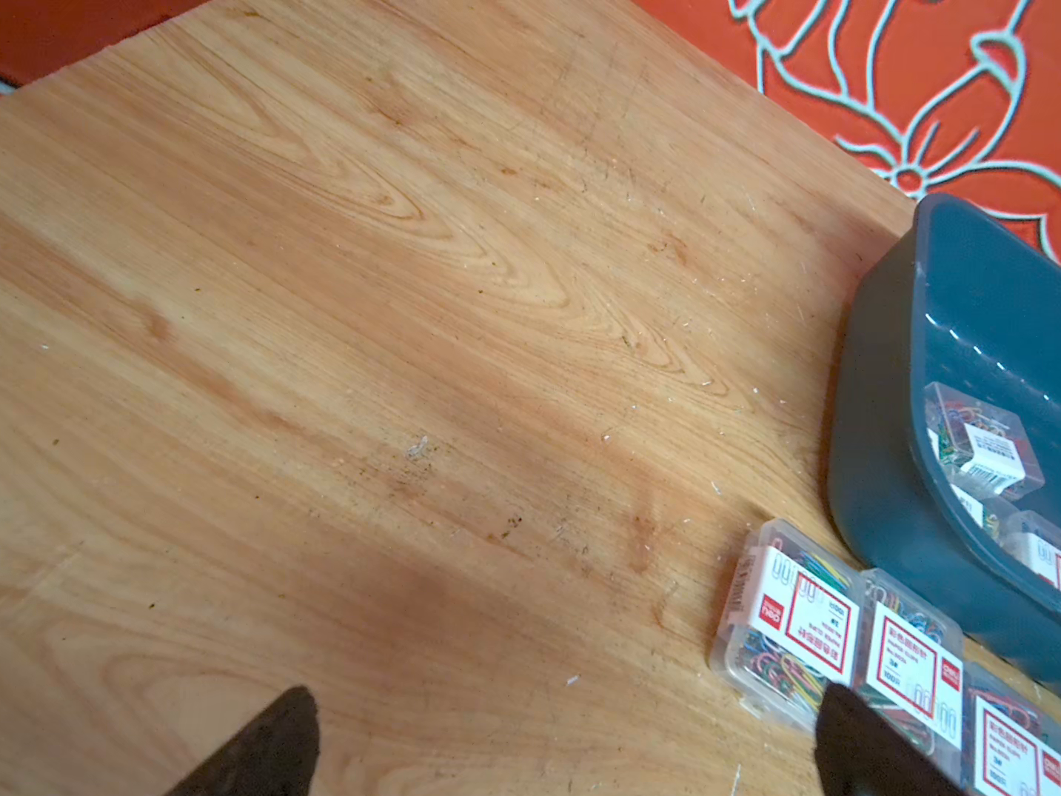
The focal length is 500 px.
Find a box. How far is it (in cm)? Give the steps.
Position in the image: (787, 640)
Edge pixels: (765, 716), (817, 545)
Size in pixels = sqrt((817 - 765)**2 + (716 - 545)**2) = 179 px
True size ~ 7.2 cm
Distance = focal length * true size / size in pixels = 500 * 7.2 / 179 = 20.1 cm
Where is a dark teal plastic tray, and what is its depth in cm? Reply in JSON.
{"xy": [969, 312], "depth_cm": 35.4}
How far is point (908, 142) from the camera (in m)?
0.461
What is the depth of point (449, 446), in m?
0.210
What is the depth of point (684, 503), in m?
0.238
